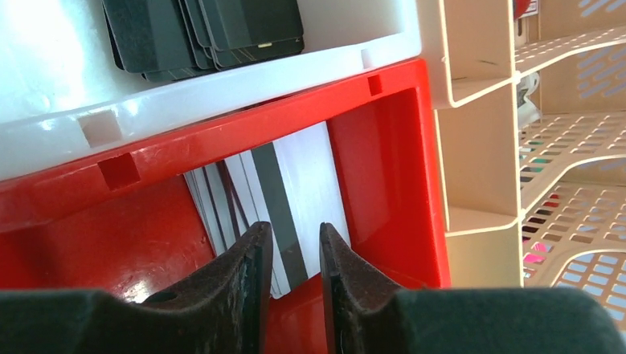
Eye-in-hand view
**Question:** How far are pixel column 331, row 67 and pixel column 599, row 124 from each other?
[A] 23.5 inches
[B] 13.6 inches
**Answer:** B

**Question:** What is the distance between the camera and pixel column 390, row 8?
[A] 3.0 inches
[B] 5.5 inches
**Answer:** B

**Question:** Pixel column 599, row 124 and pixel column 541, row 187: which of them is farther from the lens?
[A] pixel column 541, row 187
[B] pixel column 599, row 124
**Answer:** B

